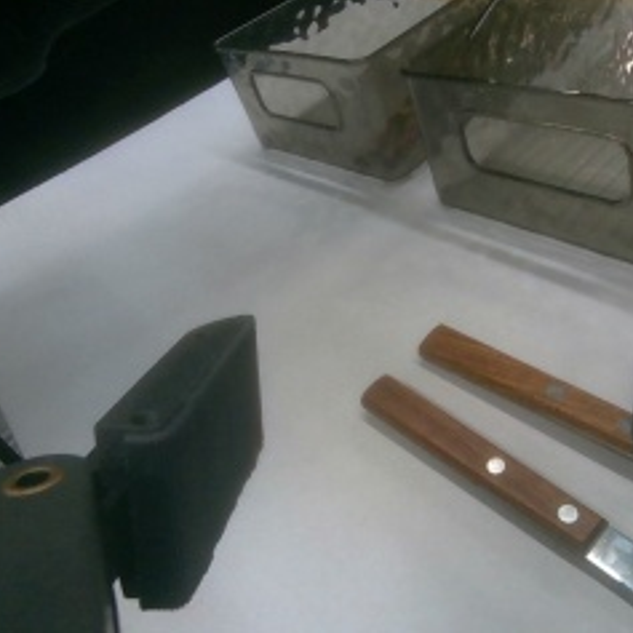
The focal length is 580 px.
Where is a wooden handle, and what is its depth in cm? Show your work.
Pixel: (396, 404)
Opposite edges: (371, 388), (593, 536)
Apparent size = sqrt((593 - 371)^2 + (536 - 388)^2) = 267 px
Physical size: about 9.4 cm
Depth = focal length * physical size / apparent size = 580 * 9.4 / 267 = 20.4 cm
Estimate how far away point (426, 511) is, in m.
0.196
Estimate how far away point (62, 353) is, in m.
0.313
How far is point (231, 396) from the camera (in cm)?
8.4
